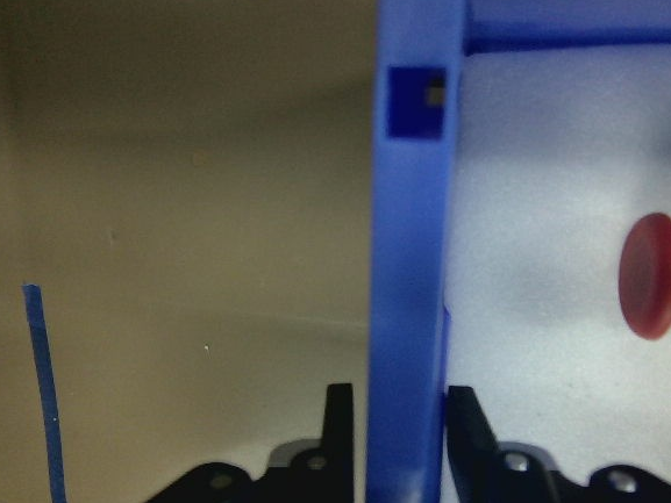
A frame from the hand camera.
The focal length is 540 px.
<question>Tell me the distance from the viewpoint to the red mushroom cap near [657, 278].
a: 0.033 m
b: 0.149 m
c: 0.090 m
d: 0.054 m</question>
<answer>b</answer>
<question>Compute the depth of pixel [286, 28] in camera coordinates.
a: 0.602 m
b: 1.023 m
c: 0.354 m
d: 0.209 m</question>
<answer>d</answer>
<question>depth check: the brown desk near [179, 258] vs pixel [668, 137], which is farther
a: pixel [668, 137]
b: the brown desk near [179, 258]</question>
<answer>b</answer>
